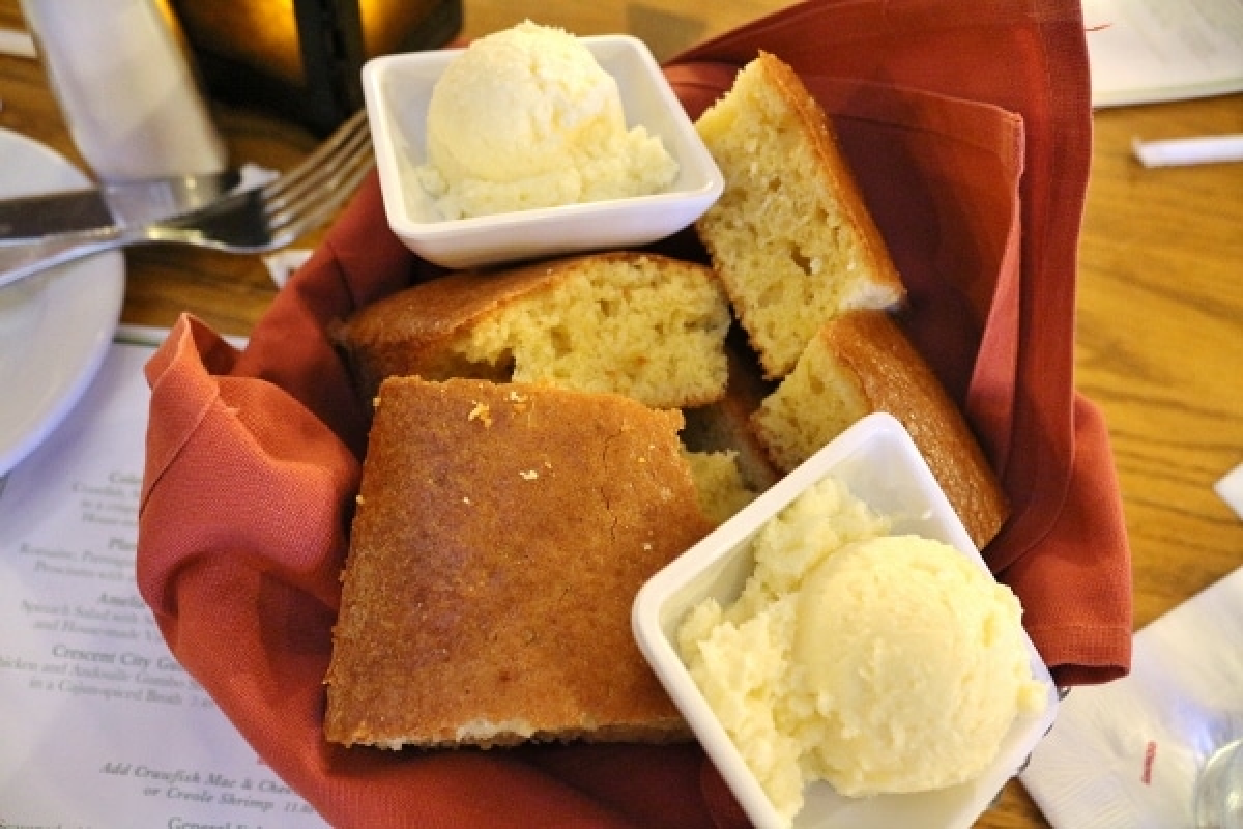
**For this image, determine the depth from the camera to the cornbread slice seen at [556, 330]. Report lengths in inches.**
11.6 in

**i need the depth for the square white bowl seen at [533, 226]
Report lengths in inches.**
11.3 in

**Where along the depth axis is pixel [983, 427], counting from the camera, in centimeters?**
28.8 cm

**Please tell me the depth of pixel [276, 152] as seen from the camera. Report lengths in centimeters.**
38.8 cm

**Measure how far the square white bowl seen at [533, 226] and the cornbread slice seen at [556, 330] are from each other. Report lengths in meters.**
0.023 m

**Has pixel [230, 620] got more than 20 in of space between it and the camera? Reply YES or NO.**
NO

